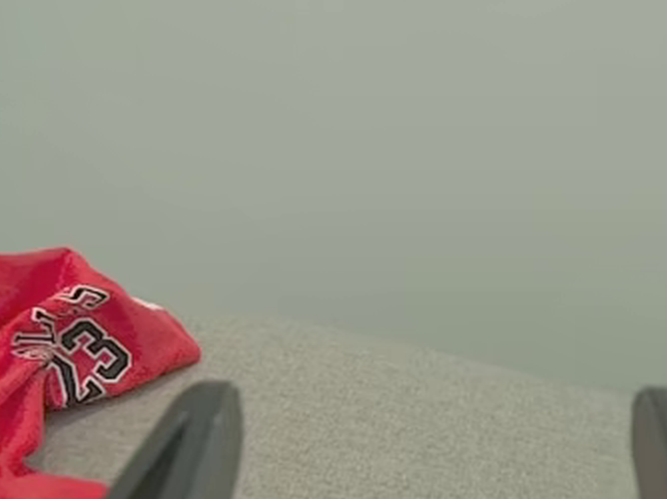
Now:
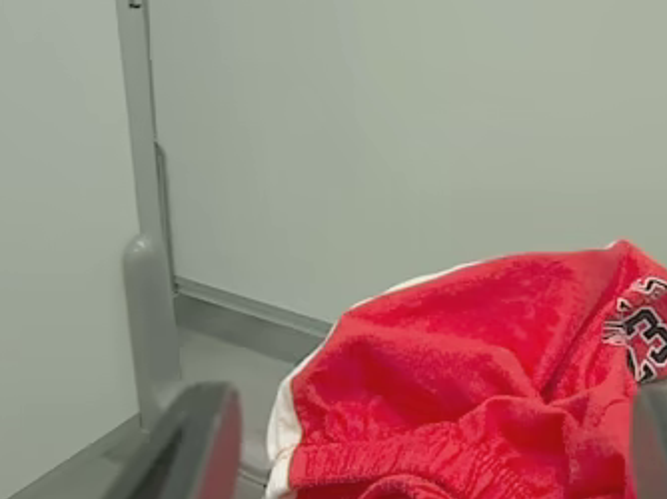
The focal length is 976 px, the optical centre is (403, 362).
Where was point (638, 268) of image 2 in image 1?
[71, 275]
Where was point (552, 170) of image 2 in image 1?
[112, 194]
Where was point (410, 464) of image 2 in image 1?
out of view
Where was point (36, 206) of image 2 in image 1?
out of view
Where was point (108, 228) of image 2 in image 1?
out of view
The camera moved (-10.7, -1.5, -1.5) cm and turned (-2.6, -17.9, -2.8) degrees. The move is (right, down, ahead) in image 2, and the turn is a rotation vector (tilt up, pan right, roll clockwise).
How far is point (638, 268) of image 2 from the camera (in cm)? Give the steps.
In image 1: (71, 275)
Lens distortion: small
Corrected for the turn = (71, 275) rotated by (2.6, 17.9, 2.8) degrees = (392, 227)
Shift in x = 392 - 638 = -246 px
Pixels from centre = 392 - 403 = -11 px
Depth = (focal length · move right - pixels from centre · move ahead) / shift = (976 · (-10.7) - (-11) · (-1.5)) / (-246) = (-10443.2 - 16.5) / (-246) = -10459.7 / (-246) = 42.5 cm
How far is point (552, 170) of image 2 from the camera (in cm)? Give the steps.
In image 1: (112, 194)
Lens distortion: small
Corrected for the turn = (112, 194) rotated by (2.6, 17.9, 2.8) degrees = (433, 149)
Shift in x = 433 - 552 = -119 px
Pixels from centre = 433 - 403 = 30 px
Depth = (focal length · move right - pixels from centre · move ahead) / shift = (976 · (-10.7) - 30 · (-1.5)) / (-119) = (-10443.2 - (-45)) / (-119) = -10398.2 / (-119) = 87.4 cm
